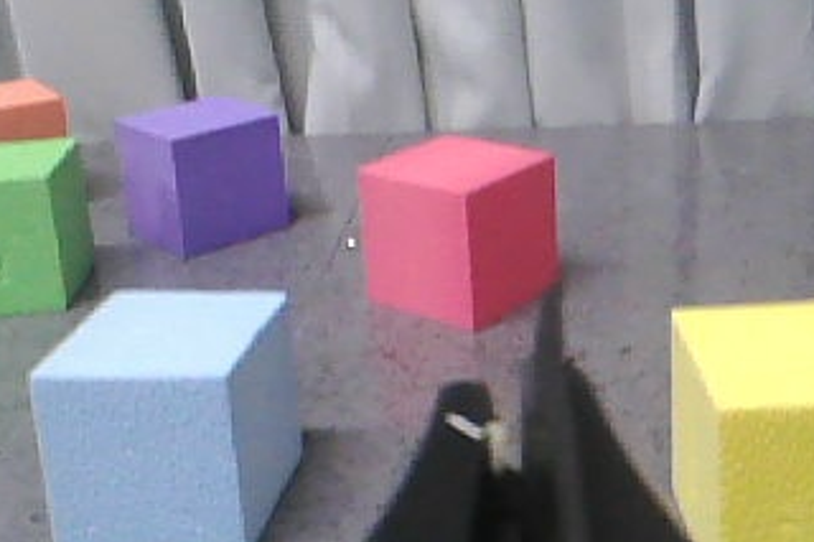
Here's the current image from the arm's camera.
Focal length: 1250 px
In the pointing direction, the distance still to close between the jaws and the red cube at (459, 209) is 359 millimetres.
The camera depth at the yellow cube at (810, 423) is 321 millimetres.
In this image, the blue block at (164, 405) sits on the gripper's left.
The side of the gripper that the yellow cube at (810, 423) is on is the right.
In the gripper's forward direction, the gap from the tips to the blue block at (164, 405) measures 209 millimetres.
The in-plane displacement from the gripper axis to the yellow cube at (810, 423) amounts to 76 millimetres to the right and 112 millimetres down.
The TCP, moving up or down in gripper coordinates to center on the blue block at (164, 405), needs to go 129 millimetres down.
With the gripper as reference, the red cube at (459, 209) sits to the left.
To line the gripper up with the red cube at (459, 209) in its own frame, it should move 20 millimetres to the left and 135 millimetres down.
